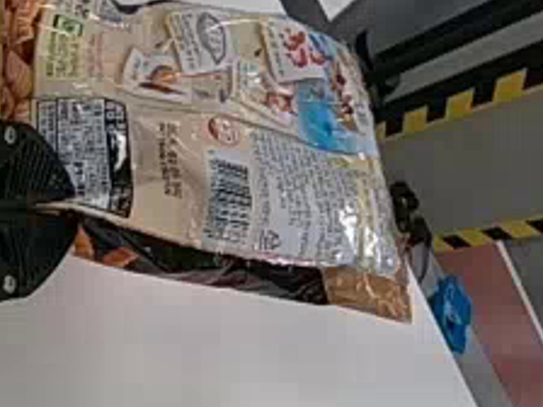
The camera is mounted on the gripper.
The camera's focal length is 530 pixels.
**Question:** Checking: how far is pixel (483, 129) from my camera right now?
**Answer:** 212.0 cm

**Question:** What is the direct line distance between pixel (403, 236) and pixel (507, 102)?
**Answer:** 65.6 cm

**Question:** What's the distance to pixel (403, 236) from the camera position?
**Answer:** 226.4 cm

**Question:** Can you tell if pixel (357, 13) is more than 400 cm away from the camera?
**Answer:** No

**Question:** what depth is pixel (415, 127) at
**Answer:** 224.2 cm

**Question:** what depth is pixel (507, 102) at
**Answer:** 202.6 cm

